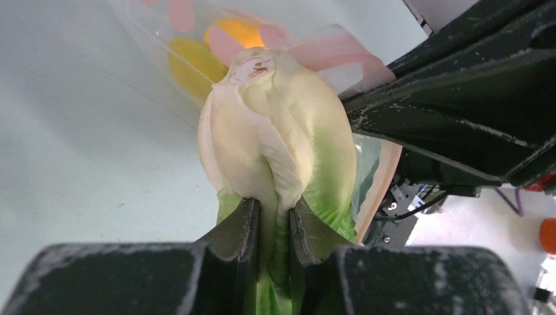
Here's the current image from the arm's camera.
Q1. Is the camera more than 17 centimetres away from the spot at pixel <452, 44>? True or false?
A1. false

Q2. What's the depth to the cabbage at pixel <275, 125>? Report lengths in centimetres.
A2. roughly 11.4 centimetres

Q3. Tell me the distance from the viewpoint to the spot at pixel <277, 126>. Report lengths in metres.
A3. roughly 0.114 metres

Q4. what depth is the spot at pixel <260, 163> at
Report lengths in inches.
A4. roughly 4.6 inches

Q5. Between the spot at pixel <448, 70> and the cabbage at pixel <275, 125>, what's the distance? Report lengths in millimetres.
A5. roughly 69 millimetres

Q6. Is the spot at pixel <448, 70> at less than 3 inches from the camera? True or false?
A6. false

